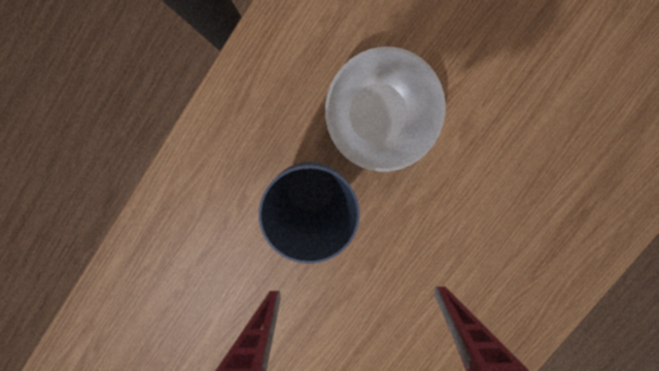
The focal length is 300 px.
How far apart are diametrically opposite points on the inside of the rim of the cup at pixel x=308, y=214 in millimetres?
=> Approximately 74 millimeters.
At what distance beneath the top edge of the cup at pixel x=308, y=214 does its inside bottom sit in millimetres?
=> Approximately 112 millimeters.
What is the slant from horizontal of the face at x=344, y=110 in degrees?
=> Approximately 38°.
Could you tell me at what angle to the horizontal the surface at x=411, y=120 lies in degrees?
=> Approximately 37°.
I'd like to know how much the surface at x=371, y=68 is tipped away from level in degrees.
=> Approximately 51°.
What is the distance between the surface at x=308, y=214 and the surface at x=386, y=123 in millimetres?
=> Approximately 134 millimeters.
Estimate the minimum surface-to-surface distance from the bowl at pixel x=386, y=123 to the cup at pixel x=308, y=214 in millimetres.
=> Approximately 18 millimeters.
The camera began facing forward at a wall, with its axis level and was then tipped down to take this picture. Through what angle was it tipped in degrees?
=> Approximately 80°.
